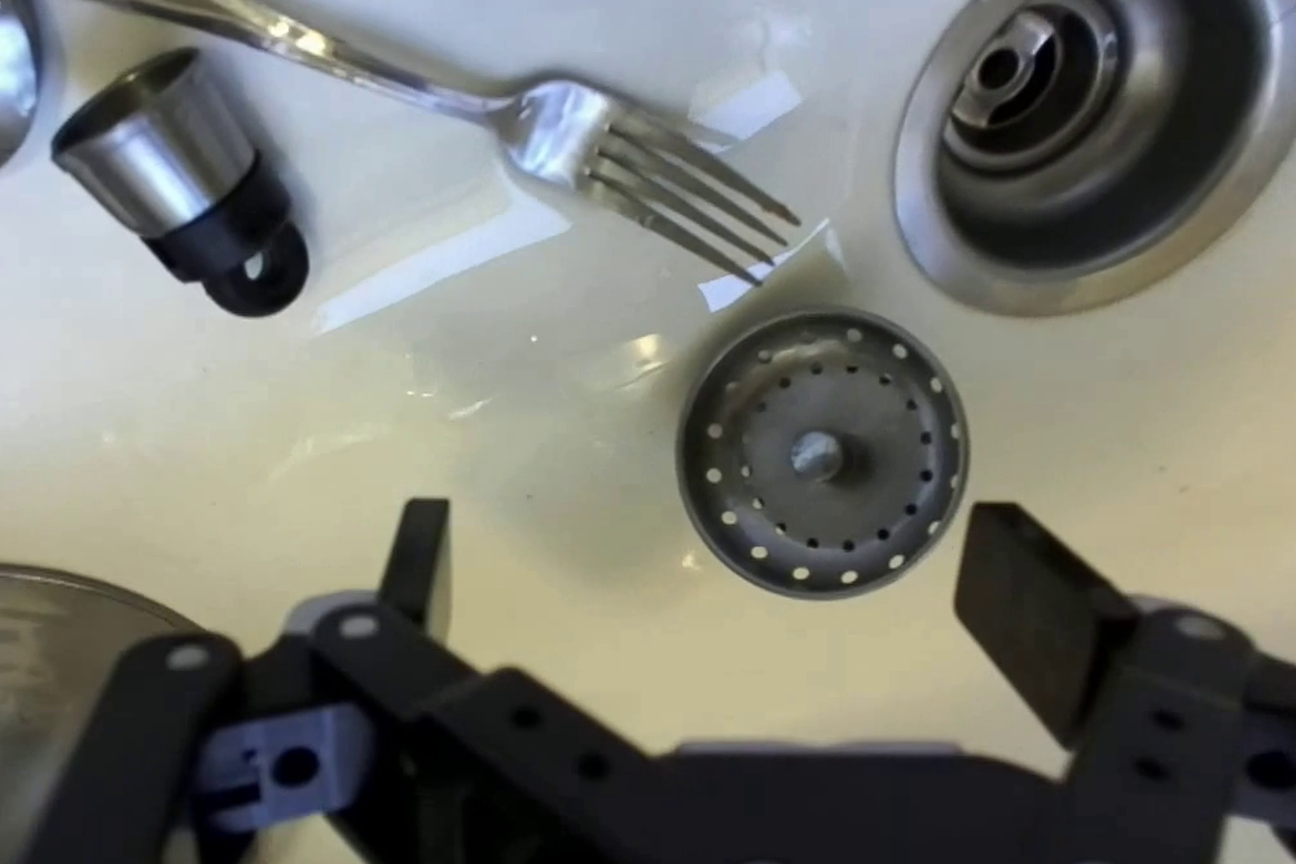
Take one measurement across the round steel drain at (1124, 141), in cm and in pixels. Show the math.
Physical size ~ 11.2 cm
Edges: (896, 141), (1292, 141)
Size in the image = 1292 - 896 = 396 px
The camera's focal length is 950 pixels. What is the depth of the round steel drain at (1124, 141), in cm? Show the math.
Depth = focal length * physical size / size in the image = 950 * 11.2 / 396 = 26.9 cm
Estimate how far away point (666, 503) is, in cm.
31.8
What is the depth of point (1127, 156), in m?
0.267
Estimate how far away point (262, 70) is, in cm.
22.7
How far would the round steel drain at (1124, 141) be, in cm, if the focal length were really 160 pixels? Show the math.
Depth = focal length * physical size / size in the image = 160 * 11.2 / 396 = 4.5 cm
